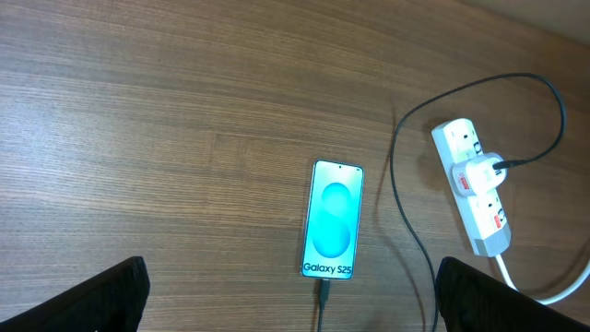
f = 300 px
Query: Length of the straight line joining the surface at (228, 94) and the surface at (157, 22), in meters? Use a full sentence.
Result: From the surface at (228, 94) to the surface at (157, 22) it is 0.115m.
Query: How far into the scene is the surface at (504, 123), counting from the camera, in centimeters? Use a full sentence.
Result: The range from the camera to the surface at (504, 123) is 49.9cm.
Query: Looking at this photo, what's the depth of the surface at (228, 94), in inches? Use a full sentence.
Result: The estimated depth of the surface at (228, 94) from the camera is 14.3in.
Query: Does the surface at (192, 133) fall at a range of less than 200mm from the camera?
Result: no
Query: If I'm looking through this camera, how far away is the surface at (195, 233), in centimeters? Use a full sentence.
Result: The surface at (195, 233) sits 33.7cm from the camera.
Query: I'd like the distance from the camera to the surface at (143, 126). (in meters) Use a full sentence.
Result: The distance between the lens and the surface at (143, 126) is 0.332m.
